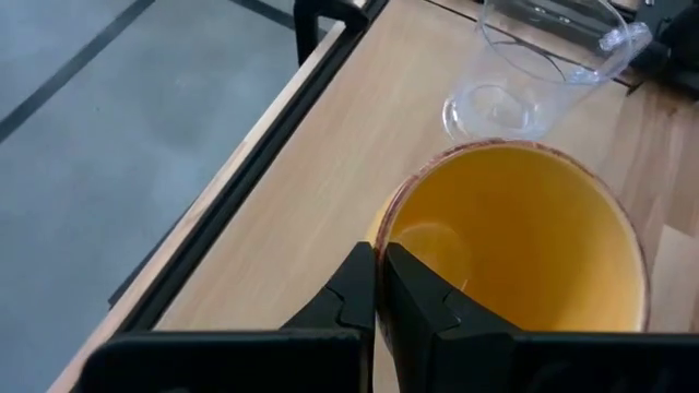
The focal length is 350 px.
The depth of the spot at pixel 157,253 is 12.8 in.
From the spot at pixel 680,284 to the spot at pixel 620,133 it is 7.1 in.
Between the spot at pixel 620,133 and the spot at pixel 26,257, the one lying at greater depth is the spot at pixel 26,257.
The scene depth at the spot at pixel 676,212 is 15.4 in.
The spot at pixel 173,59 is at a depth of 58.1 in.
From where the picture was taken, the spot at pixel 264,19 is about 62.3 in away.
